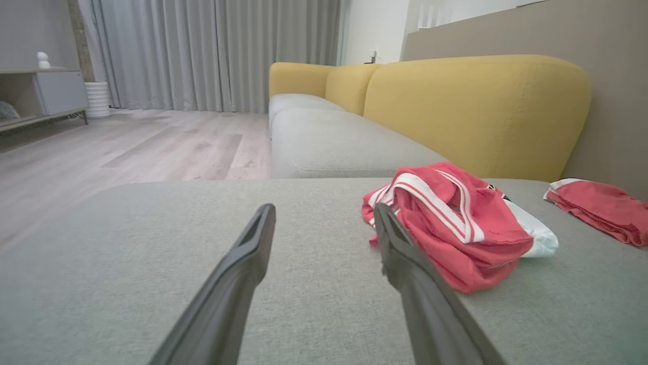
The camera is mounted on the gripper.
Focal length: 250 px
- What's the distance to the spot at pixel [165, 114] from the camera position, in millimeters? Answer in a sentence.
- The spot at pixel [165, 114] appears at a camera distance of 2995 mm.
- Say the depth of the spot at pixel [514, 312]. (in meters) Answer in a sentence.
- Measured from the camera, the spot at pixel [514, 312] is 0.226 m away.
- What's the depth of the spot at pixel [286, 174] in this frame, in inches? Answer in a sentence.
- The camera is separated from the spot at pixel [286, 174] by 27.4 in.
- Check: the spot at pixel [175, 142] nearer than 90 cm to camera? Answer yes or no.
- No
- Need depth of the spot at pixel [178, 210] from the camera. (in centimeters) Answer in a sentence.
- The distance from the camera to the spot at pixel [178, 210] is 34.0 cm.
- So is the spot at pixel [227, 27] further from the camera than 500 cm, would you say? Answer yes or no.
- No
